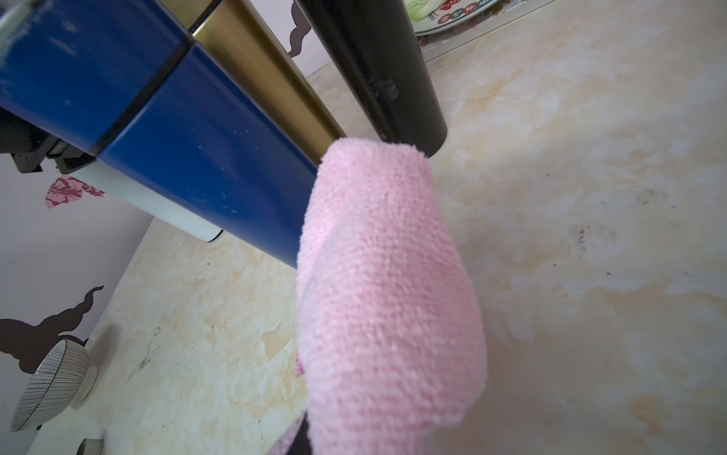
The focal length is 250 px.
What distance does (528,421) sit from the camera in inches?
5.56

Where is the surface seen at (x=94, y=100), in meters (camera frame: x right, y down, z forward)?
(-0.092, -0.039, 0.089)

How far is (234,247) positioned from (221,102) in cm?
32.7

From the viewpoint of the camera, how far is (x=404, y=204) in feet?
0.213

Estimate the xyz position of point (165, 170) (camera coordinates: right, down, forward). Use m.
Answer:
(-0.082, -0.019, 0.110)

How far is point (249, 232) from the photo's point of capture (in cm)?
14.6

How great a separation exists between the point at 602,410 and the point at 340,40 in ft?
0.832

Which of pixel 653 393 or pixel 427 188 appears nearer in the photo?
pixel 427 188

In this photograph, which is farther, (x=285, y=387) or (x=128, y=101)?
(x=285, y=387)

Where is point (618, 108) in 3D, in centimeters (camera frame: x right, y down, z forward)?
(20.0, -7.8, 19.2)

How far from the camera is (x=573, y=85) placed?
0.221 meters

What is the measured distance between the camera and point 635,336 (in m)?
0.135

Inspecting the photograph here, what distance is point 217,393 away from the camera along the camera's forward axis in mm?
275

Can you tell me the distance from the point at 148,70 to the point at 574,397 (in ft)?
0.793

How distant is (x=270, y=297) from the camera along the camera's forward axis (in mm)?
300

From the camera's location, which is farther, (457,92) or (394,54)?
(457,92)

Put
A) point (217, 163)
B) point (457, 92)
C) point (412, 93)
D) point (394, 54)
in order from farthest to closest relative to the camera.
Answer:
1. point (457, 92)
2. point (412, 93)
3. point (394, 54)
4. point (217, 163)

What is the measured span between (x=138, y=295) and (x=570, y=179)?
2.273ft

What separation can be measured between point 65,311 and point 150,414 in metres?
0.442

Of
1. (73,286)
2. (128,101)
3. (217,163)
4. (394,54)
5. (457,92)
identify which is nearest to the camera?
(128,101)

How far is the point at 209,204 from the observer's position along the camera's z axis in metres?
0.127

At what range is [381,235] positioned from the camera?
0.198 feet

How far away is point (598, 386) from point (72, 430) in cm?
67.2
